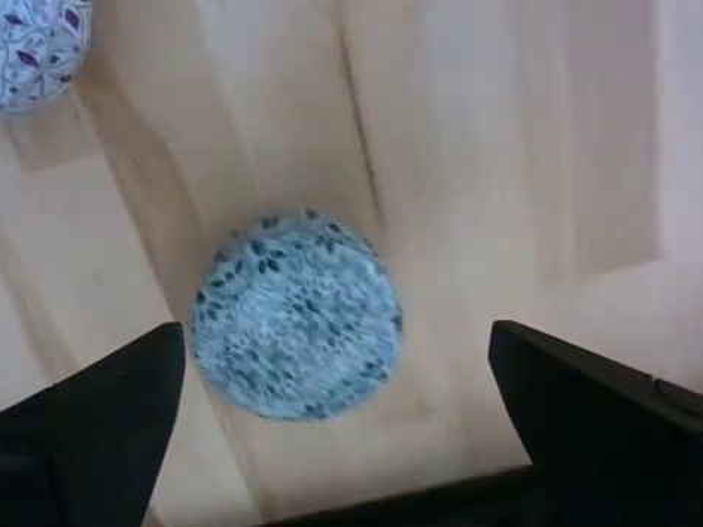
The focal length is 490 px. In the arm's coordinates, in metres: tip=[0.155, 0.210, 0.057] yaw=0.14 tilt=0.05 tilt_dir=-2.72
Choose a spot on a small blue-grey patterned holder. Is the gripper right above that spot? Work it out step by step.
Small blue-grey patterned holder: at (300, 313)
Spot straight below the gripper: (347, 295)
Offset right in the picture: about -0.014 m
Offset up in the picture: about -0.006 m
Picture right, in the arm's axes = (cos(yaw), sin(yaw)) = (cos(0.14), sin(0.14)) = (0.990, 0.140)
Picture up, in the arm's axes = (-sin(yaw), cos(yaw)) = (-0.140, 0.990)
Move = offset right * picture right + offset up * picture up = -0.014 * (0.990, 0.140) + (-0.006) * (-0.140, 0.990) = (-0.013, -0.008) m
Goal = tip + move = (0.155, 0.210) + (-0.013, -0.008) = (0.142, 0.202) m
Length of the move = sqrt((-0.013)^2 + (-0.008)^2) = 0.015 m
Lined up (within 0.02 m)? 0.015 < 0.02, so yes
